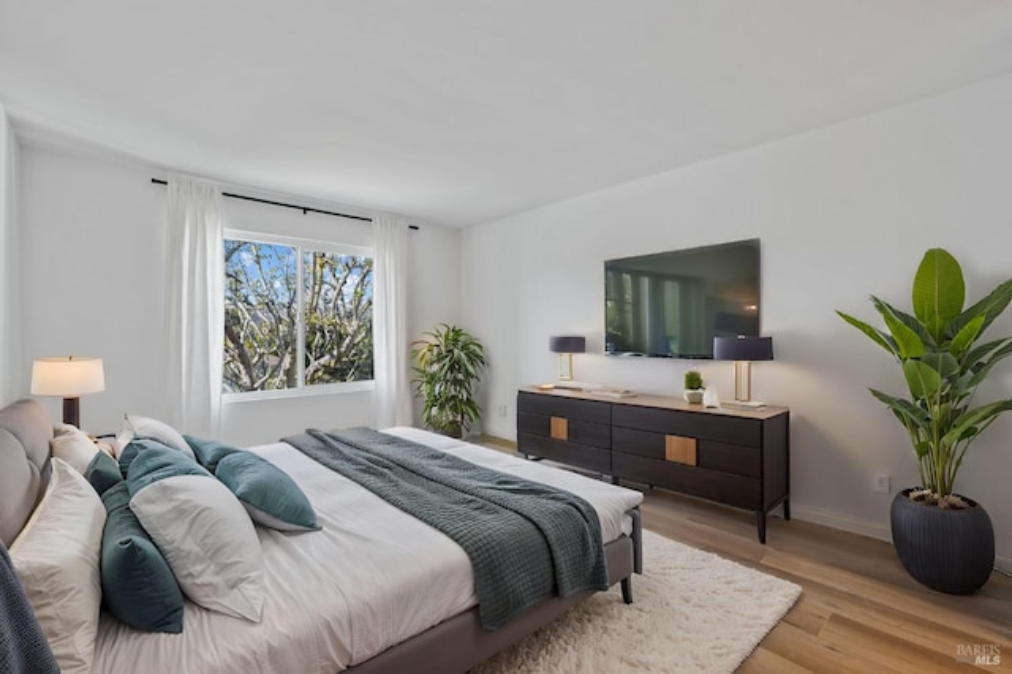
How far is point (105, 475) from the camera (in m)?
1.77
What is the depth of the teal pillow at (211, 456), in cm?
220.8
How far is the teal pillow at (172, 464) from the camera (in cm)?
169.6
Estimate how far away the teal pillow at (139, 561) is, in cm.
123.5
